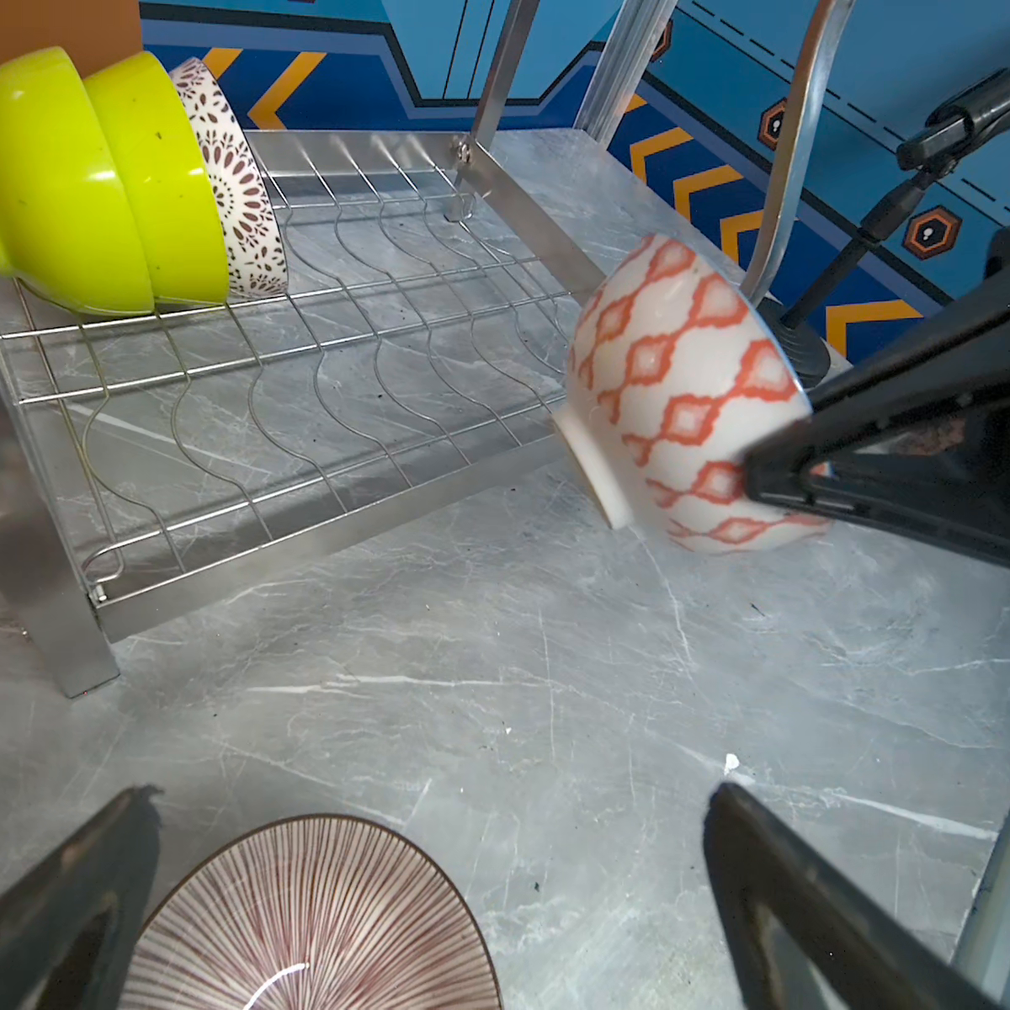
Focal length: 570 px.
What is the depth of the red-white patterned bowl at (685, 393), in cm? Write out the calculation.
Real size ≈ 9.6 cm
Opposite edges: (610, 274), (753, 550)
Apparent size = √((753 - 610)² + (550 - 274)²) = 311 px
Distance from the camera = focal length · real size / apparent size = 570 · 9.6 / 311 = 17.6 cm
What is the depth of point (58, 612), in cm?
18.3
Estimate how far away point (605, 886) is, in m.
0.247
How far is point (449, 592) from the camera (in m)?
0.307
